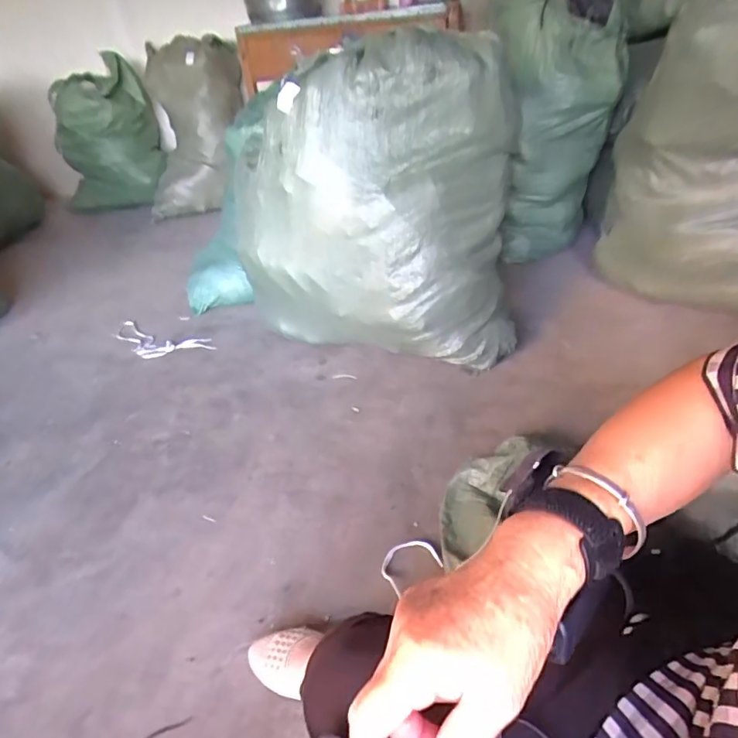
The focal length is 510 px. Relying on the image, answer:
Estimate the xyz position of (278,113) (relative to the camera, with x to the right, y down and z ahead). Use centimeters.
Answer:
(-20.6, -58.3, 115.5)

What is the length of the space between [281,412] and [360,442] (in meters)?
0.26

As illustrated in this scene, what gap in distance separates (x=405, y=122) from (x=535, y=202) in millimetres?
1128

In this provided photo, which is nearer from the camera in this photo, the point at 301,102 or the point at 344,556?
the point at 344,556

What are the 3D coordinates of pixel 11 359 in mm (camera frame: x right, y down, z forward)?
(-1171, -32, 1661)

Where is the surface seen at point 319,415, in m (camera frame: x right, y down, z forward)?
(-0.123, 0.115, 1.266)

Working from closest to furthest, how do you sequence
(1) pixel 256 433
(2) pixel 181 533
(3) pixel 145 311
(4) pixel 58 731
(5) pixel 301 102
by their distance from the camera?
(4) pixel 58 731, (2) pixel 181 533, (5) pixel 301 102, (1) pixel 256 433, (3) pixel 145 311

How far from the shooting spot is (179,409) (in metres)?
1.34

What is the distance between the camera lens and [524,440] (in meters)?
1.02

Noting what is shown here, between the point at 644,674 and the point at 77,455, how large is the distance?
1254mm

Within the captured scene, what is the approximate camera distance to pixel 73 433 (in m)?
1.33

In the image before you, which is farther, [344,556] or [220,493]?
[220,493]

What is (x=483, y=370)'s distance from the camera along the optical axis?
1412 mm

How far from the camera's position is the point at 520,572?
0.27 metres

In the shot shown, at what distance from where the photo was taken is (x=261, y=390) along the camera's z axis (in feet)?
4.63

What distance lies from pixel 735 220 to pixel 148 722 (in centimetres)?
177.1

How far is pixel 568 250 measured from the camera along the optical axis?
2.23m

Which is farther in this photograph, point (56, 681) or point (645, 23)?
point (645, 23)

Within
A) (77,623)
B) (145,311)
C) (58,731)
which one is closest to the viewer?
(58,731)

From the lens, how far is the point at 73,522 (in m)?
1.02

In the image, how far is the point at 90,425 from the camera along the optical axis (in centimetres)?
135.2

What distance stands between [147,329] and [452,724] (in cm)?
176.3

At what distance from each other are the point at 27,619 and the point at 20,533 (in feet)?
0.69
